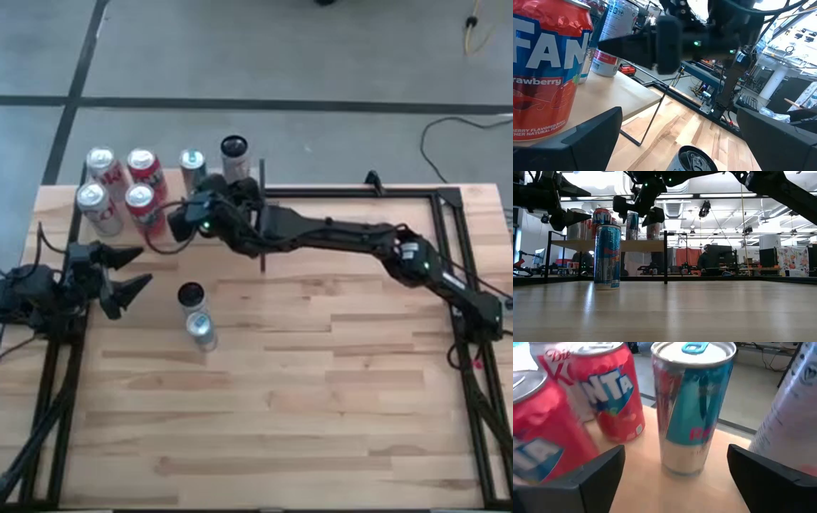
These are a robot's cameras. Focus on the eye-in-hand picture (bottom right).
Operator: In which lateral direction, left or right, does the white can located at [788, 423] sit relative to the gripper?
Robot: Right
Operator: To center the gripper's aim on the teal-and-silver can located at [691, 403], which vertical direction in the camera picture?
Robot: Up
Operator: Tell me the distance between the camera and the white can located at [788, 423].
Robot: 8.9 cm
